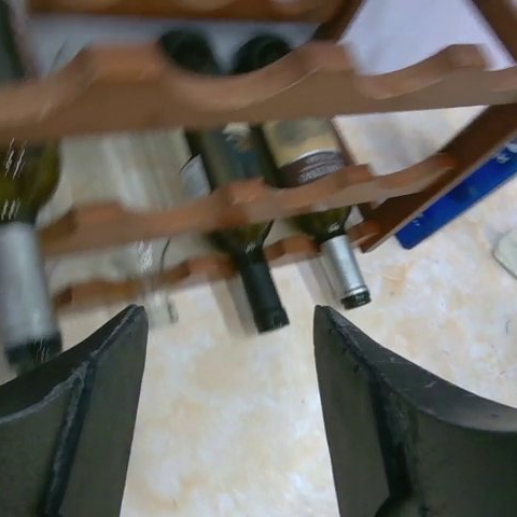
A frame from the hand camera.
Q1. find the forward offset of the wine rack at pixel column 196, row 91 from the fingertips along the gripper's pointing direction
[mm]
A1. 94 mm.

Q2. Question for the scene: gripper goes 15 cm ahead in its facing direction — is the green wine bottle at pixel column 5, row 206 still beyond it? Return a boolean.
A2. False

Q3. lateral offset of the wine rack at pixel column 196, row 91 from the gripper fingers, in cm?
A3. 1.4 cm to the left.

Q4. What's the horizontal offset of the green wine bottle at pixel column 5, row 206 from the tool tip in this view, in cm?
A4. 11.2 cm to the left.

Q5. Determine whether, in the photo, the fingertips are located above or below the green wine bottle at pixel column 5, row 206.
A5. Below.

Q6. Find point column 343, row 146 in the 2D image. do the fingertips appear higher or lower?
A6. Lower.

